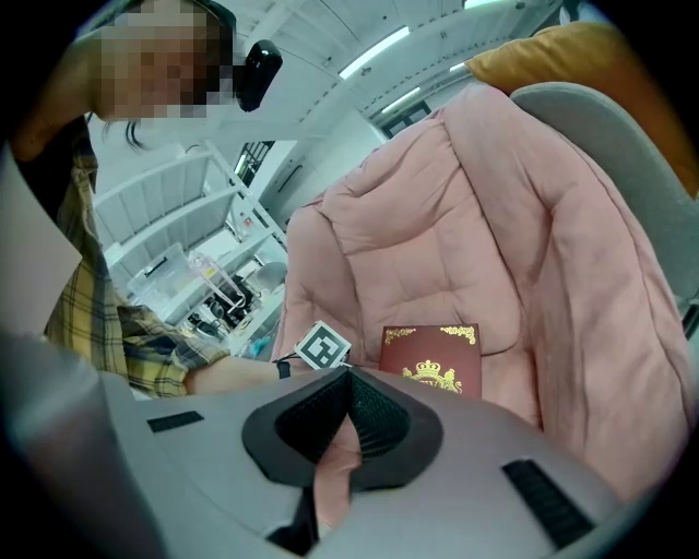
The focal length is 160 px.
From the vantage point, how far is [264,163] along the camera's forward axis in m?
3.212

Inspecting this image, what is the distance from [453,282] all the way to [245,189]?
1398 millimetres

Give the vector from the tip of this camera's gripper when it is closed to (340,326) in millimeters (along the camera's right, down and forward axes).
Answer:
(-17, 61, 302)

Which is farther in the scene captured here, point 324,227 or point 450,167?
point 324,227

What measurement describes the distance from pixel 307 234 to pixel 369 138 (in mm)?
4352

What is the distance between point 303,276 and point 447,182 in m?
0.387

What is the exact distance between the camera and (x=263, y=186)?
11.830 ft

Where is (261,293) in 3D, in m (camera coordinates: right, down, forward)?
(-0.640, 0.080, 1.116)

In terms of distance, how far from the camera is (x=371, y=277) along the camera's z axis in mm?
401

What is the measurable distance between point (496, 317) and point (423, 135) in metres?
0.372

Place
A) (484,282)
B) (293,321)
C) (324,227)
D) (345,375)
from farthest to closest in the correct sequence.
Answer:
(324,227)
(293,321)
(484,282)
(345,375)

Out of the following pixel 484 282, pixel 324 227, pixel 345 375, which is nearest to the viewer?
pixel 345 375

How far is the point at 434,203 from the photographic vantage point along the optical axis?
0.941 ft

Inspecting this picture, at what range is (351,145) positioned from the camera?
3399 mm

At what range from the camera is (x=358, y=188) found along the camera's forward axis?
351 mm

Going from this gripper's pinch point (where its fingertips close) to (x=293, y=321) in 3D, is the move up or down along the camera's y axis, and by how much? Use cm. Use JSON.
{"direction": "down", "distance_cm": 4.3}

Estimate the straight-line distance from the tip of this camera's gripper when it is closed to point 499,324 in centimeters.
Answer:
28.4

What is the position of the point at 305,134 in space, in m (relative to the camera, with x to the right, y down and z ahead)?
(-0.931, -3.095, 2.719)

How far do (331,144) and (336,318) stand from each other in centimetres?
473.8

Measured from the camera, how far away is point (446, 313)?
30.1 cm

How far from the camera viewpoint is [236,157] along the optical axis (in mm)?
3172

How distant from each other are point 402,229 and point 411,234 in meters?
0.022

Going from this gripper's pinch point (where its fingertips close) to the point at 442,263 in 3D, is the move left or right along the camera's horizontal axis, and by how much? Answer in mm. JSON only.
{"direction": "right", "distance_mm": 192}

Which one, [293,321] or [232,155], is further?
[232,155]

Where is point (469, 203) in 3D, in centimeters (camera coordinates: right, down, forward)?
(22.4, -14.8, 25.3)

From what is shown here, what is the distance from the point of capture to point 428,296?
339 millimetres

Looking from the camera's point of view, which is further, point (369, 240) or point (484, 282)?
point (369, 240)
